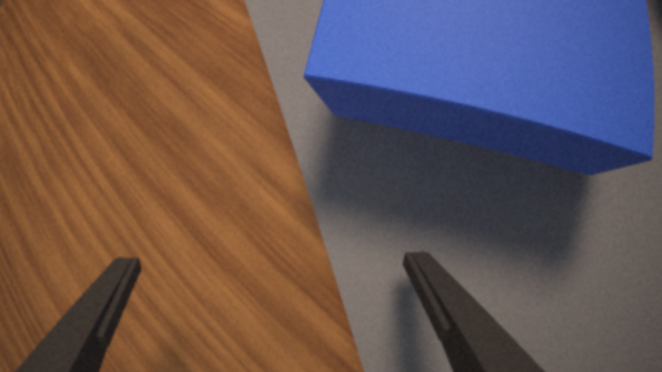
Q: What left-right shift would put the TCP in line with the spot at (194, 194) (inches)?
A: 1.5 in to the left
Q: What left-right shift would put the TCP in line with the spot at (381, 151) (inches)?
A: 1.8 in to the right
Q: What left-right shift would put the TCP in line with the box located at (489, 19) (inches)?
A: 2.6 in to the right
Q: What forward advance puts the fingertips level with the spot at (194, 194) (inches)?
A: 2.2 in
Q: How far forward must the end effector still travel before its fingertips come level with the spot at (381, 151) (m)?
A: 0.035 m
